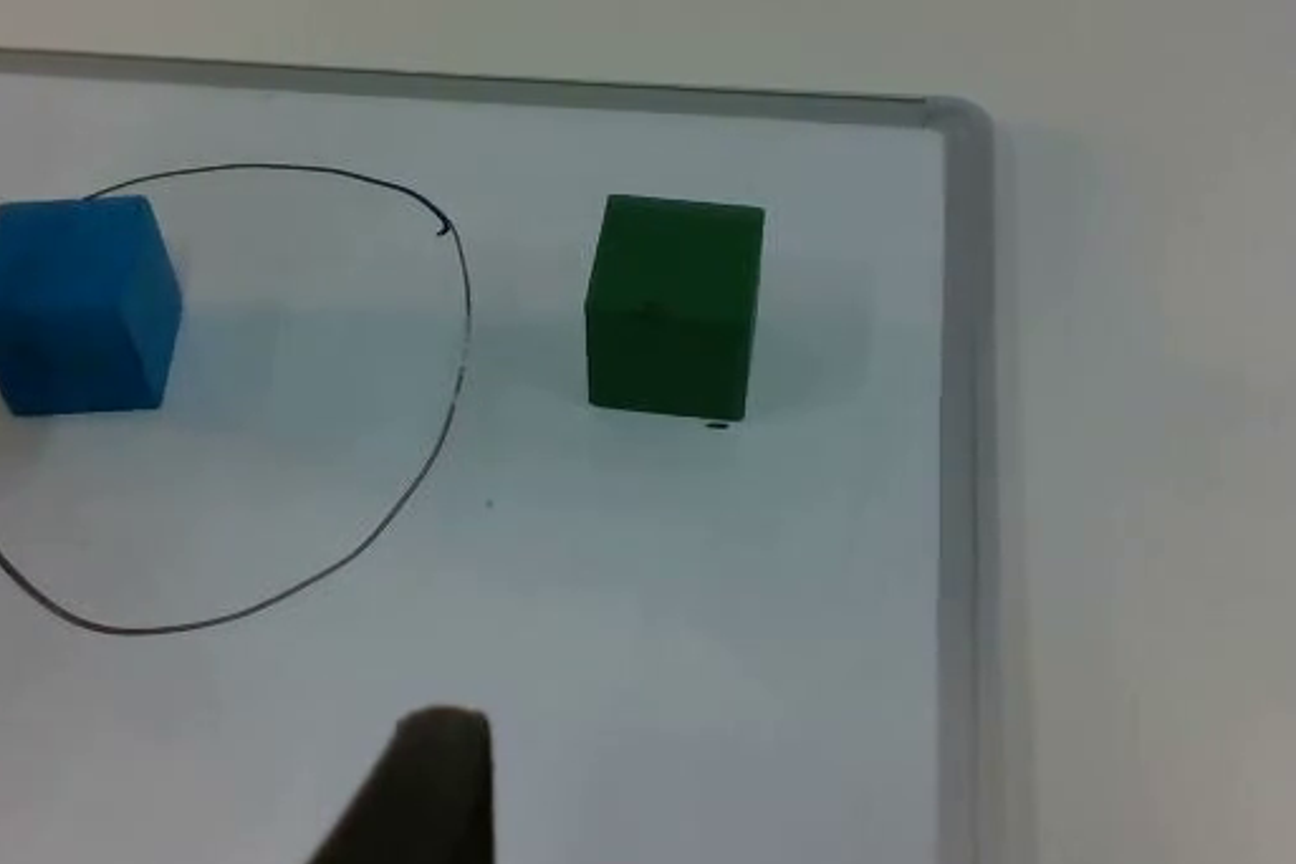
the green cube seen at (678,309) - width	5 cm
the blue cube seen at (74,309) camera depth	47 cm
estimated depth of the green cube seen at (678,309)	45 cm
